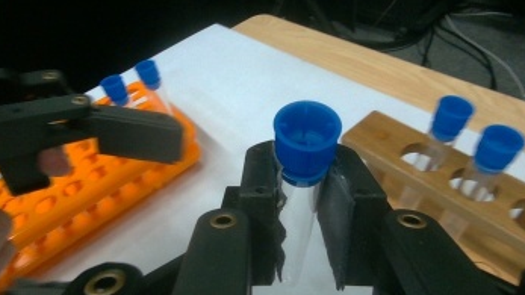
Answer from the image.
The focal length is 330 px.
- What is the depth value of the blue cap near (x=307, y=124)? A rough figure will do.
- 7cm
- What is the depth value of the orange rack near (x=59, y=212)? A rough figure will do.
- 25cm
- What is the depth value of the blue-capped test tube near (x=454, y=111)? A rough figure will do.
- 15cm
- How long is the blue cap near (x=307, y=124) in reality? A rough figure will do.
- 2cm
